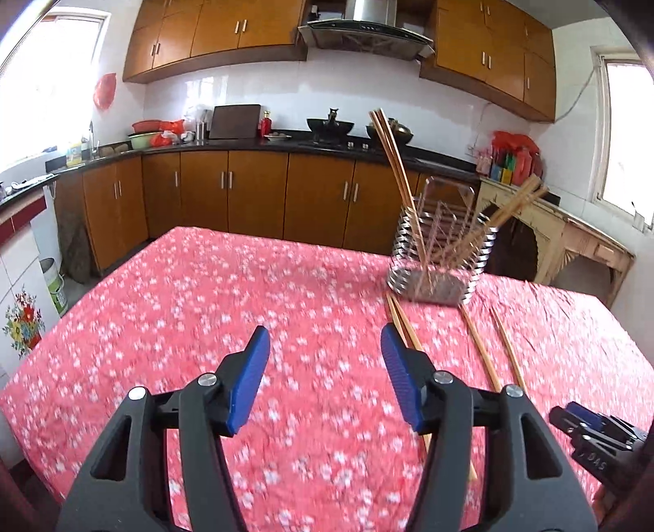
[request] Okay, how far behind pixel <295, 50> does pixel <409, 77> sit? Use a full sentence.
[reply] The camera's distance to pixel <409, 77> is greater than its distance to pixel <295, 50> by 20.8 centimeters.
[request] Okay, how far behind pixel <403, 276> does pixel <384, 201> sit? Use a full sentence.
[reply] The camera's distance to pixel <384, 201> is greater than its distance to pixel <403, 276> by 102.9 centimeters.
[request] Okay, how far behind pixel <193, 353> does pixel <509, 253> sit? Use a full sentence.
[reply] The camera's distance to pixel <509, 253> is greater than its distance to pixel <193, 353> by 88.9 centimeters.
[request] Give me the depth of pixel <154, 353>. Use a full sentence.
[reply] From the look of it, pixel <154, 353> is 19.8 centimeters from the camera.
